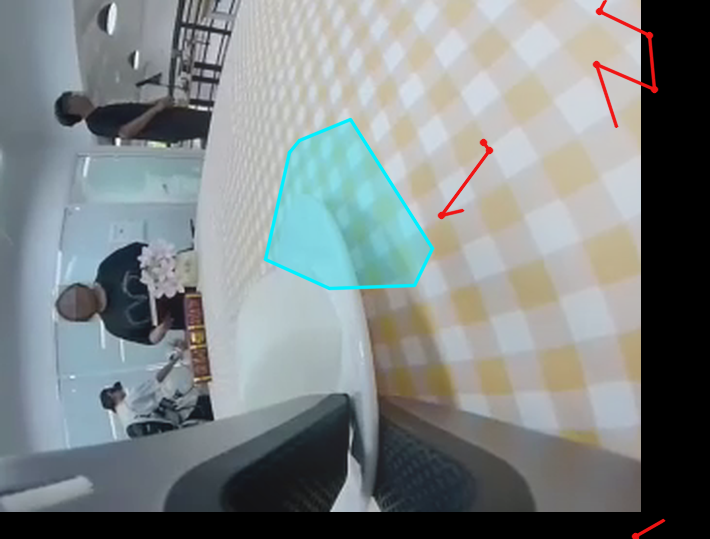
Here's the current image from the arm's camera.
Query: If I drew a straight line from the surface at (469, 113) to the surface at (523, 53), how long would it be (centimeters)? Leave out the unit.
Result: 2.2
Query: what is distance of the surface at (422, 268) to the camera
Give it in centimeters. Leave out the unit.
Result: 9.3
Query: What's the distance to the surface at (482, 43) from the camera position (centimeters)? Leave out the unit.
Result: 6.4
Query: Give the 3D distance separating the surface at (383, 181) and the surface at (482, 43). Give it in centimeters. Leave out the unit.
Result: 5.8
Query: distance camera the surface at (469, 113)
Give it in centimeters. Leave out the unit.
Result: 7.2
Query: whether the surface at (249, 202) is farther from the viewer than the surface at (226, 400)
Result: No
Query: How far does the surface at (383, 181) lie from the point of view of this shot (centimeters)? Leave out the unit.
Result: 10.8
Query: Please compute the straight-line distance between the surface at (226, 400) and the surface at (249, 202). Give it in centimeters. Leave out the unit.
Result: 52.4
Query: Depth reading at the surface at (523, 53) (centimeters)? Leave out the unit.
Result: 5.4
